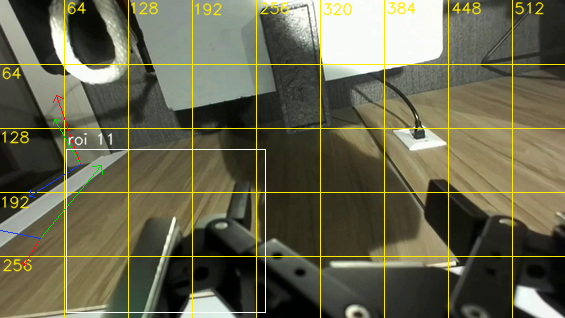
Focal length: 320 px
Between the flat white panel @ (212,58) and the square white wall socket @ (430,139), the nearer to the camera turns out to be the flat white panel.
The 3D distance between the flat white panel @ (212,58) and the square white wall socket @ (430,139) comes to 24.5in.
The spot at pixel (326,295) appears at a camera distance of 2.9in.
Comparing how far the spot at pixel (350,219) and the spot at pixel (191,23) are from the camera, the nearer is the spot at pixel (191,23).
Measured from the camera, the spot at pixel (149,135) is 49.9in away.
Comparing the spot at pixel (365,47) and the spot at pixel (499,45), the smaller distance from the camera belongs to the spot at pixel (365,47).
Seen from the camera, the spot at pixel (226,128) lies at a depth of 49.5in.
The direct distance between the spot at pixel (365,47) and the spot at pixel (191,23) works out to 7.0in.
